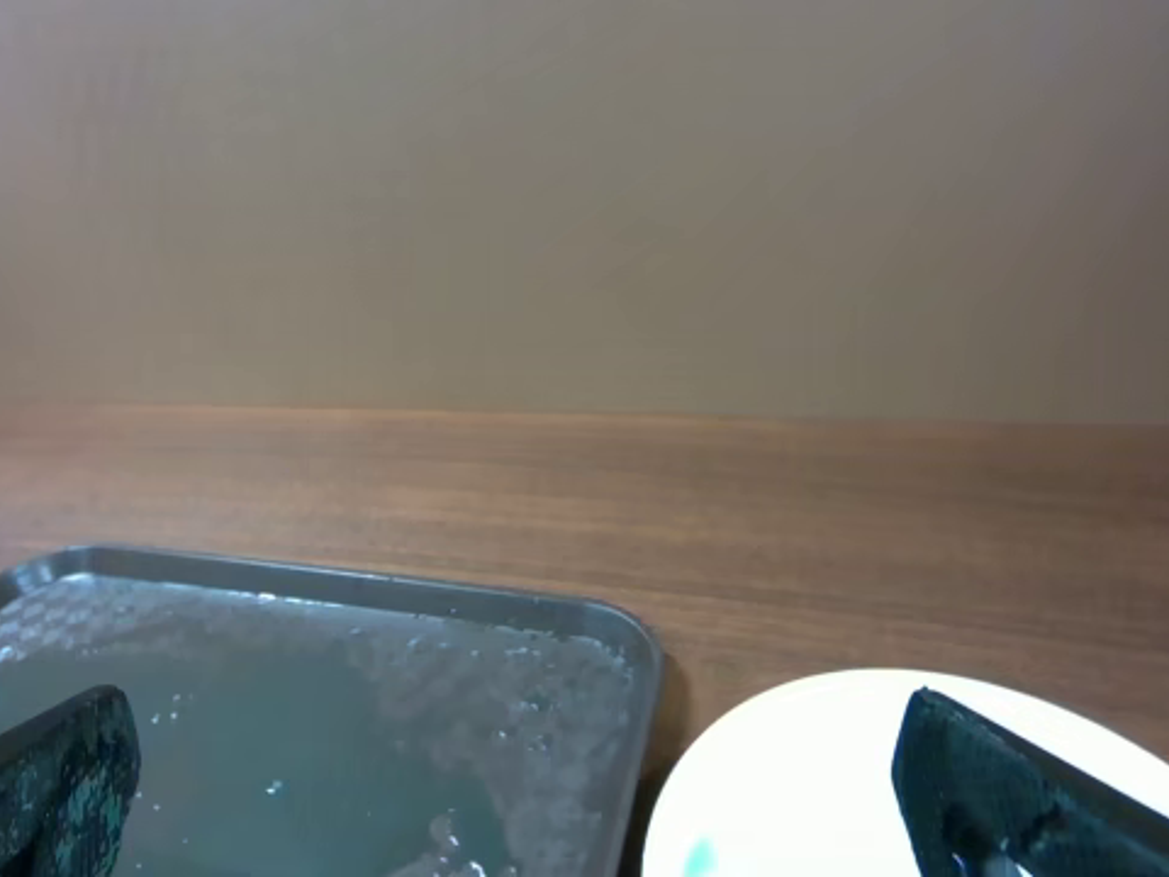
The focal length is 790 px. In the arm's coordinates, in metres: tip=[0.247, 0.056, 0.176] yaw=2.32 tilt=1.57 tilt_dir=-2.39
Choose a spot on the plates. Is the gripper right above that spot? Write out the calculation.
Plates: at (843, 780)
Where the gripper would land: below the image
Offset right in the image ≈ 0.103 m
Offset up in the image ≈ 0.138 m
Image right, in the arm's axes = (cos(yaw), sin(yaw)) = (cos(2.32), sin(2.32)) = (-0.681, 0.732)
Image up, in the arm's axes = (-sin(yaw), cos(yaw)) = (-0.732, -0.681)
Move = offset right · image right + offset up · image up = 0.103 · (-0.681, 0.732) + 0.138 · (-0.732, -0.681) = (-0.171, -0.019) m
New position = tip + move = (0.247, 0.056) + (-0.171, -0.019) = (0.076, 0.037) m
Distance to move = √((-0.171)² + (-0.019)²) = 0.172 m
Lined up (within 0.02 m)? 0.172 ≥ 0.02, so no
